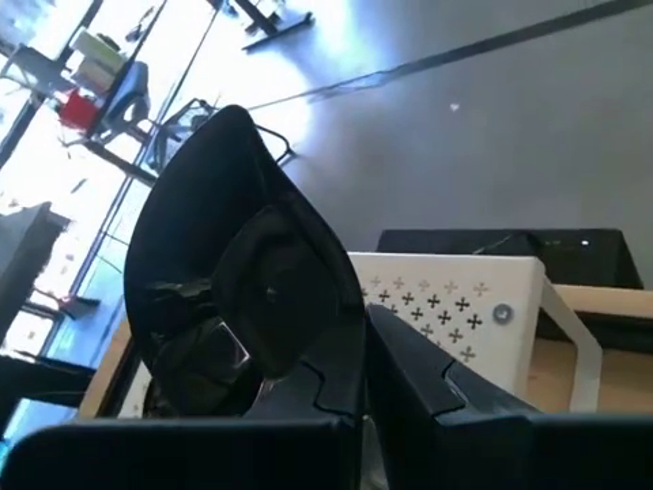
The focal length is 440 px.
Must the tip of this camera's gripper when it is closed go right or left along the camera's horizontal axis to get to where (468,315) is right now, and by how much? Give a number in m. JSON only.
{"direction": "right", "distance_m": 0.058}

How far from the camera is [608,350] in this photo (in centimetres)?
30.0

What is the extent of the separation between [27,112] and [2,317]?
268.0 centimetres

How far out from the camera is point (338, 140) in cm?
208.0

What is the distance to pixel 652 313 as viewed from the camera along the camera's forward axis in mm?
279

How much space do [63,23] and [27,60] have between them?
53.4cm

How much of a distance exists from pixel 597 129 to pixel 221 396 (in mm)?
1451

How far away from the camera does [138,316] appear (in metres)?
0.148

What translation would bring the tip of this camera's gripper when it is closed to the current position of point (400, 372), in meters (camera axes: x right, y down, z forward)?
(0.001, 0.002, -0.038)

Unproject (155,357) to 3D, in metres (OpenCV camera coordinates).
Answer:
(-0.058, 0.038, 0.150)

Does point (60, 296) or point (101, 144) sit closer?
point (101, 144)

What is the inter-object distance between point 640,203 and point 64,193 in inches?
131.59

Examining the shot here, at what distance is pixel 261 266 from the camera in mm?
135

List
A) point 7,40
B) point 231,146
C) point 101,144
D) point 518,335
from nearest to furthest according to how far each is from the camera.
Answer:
point 231,146 < point 518,335 < point 101,144 < point 7,40

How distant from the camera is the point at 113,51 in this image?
2.100 m

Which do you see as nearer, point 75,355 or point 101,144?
point 101,144

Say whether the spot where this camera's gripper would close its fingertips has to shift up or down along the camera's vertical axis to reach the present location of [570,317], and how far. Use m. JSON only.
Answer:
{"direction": "down", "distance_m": 0.025}

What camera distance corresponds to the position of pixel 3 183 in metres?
2.878

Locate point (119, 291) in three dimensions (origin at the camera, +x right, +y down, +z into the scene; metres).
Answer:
(-1.372, 0.311, 2.904)

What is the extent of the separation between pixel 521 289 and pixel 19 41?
3.730 metres

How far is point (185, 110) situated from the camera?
120.85 inches

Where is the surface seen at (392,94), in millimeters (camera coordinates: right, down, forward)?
(296, -673, 1971)

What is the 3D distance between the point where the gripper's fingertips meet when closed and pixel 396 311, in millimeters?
135

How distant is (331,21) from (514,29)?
1316 millimetres

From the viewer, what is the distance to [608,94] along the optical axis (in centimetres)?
130.1

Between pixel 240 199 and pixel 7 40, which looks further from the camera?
pixel 7 40

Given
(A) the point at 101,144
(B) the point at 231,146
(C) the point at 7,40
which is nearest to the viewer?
(B) the point at 231,146
